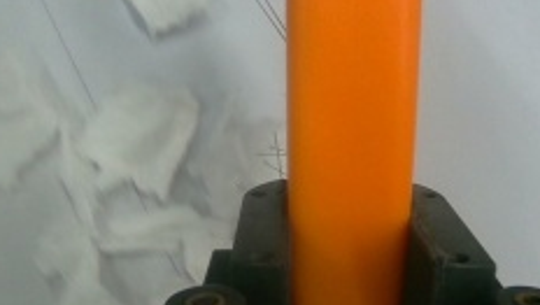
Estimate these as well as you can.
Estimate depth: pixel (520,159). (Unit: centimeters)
23.5 cm.
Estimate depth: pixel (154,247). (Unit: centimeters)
20.9 cm.
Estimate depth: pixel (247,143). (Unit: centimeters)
22.6 cm.
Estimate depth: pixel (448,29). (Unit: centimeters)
25.5 cm.
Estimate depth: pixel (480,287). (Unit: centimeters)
7.2 cm.
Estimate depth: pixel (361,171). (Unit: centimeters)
8.3 cm.
